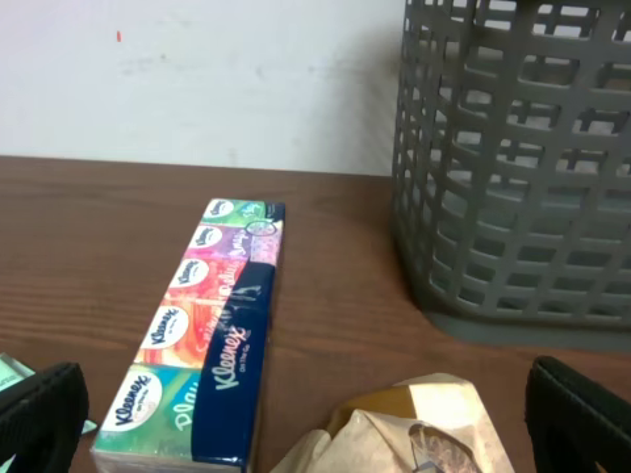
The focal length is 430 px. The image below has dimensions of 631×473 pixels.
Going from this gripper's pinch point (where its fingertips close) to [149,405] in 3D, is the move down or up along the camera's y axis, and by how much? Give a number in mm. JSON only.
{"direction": "down", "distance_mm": 52}

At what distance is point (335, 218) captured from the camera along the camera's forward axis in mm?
509

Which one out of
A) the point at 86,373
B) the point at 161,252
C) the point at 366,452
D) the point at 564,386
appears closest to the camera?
the point at 564,386

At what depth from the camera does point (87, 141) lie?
578 millimetres

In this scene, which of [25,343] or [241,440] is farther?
[25,343]

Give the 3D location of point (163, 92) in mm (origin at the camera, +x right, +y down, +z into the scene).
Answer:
(-201, -190, 550)

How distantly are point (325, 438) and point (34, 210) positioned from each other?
1.395 feet

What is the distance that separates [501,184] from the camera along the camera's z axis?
27.4 cm

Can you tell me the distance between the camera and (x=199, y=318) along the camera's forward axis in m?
0.266

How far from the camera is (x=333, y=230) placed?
0.485 meters

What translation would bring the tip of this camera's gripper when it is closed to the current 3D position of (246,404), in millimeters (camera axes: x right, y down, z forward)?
(-29, 53, 124)

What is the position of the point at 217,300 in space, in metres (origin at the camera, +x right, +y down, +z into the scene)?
(-0.066, 0.043, 0.282)

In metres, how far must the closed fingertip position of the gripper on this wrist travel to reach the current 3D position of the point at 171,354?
0.168

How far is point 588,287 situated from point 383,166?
13.93 inches

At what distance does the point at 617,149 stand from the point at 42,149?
65.3cm

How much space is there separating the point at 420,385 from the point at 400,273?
0.538ft

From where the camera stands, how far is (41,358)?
0.957ft

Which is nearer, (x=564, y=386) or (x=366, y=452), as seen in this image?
(x=564, y=386)

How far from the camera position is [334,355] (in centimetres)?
32.6

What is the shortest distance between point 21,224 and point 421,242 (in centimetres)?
40.9

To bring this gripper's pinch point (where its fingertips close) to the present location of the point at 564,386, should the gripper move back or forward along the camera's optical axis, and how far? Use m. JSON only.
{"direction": "back", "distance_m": 0.017}

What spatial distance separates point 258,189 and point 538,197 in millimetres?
362

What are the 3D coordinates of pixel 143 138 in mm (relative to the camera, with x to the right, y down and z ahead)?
(-240, -137, 581)

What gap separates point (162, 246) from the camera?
425mm

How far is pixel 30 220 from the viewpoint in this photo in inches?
17.51

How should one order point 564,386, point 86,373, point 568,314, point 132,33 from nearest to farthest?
point 564,386, point 86,373, point 568,314, point 132,33
